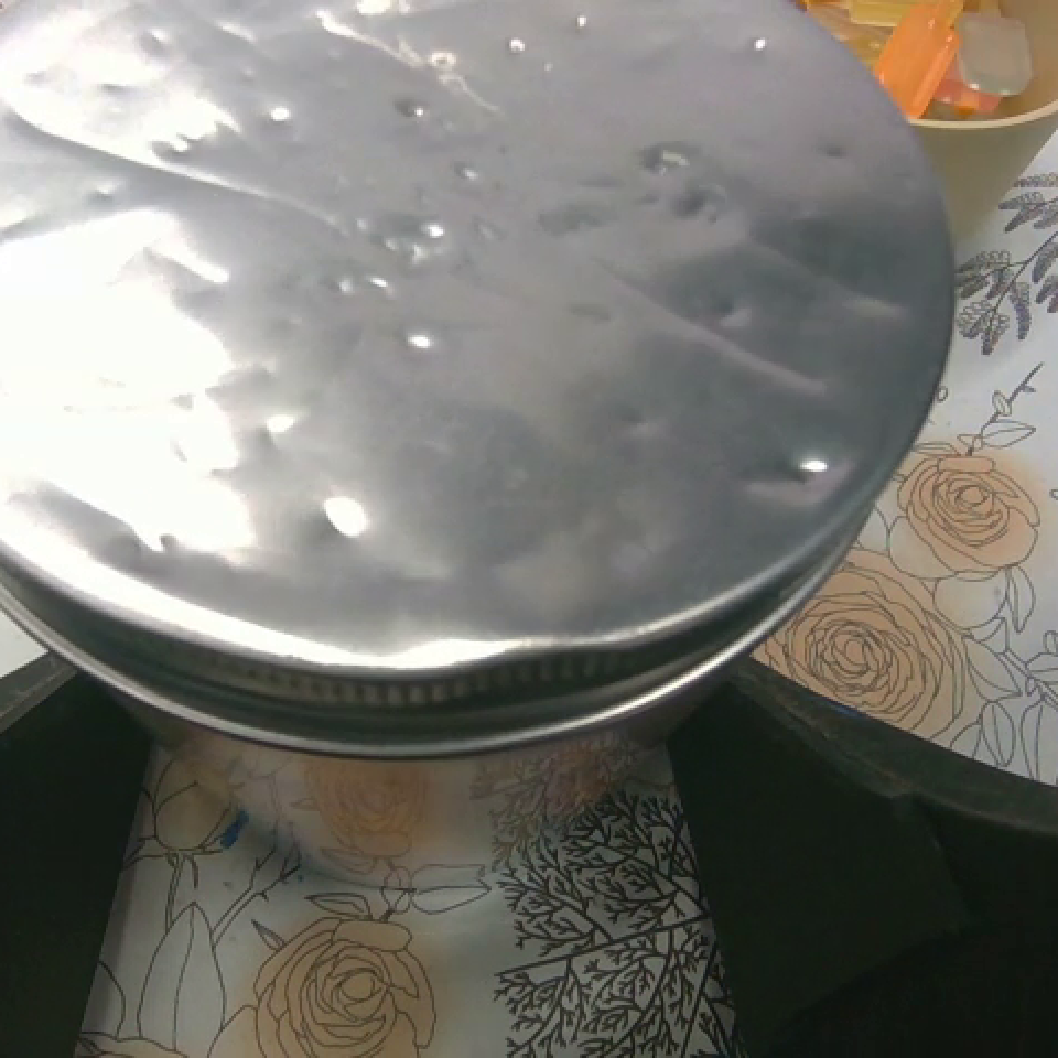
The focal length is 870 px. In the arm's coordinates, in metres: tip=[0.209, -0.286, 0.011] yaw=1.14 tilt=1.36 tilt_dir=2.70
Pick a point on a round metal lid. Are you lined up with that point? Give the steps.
Round metal lid: at (369, 336)
Spot straight below the gripper: (409, 641)
Gap right in the picture ≈ -0.005 m
Gap up in the picture ≈ -0.013 m, after correcting for the viewing angle (in raw pixels, the point is above the landing spot)
Picture right, in the arm's axes = (cos(yaw), sin(yaw)) = (cos(1.14), sin(1.14)) = (0.418, 0.909)
Picture up, in the arm's axes = (-sin(yaw), cos(yaw)) = (-0.909, 0.418)
Move = gap right × picture right + gap up × picture up = -0.005 × (0.418, 0.909) + (-0.013) × (-0.909, 0.418) = (0.010, -0.010) m
New position = tip + move = (0.209, -0.286) + (0.010, -0.010) = (0.219, -0.296) m
Distance to move = √(0.010² + (-0.010)²) = 0.014 m
Lined up (within 0.02 m)? 0.014 < 0.02, so yes
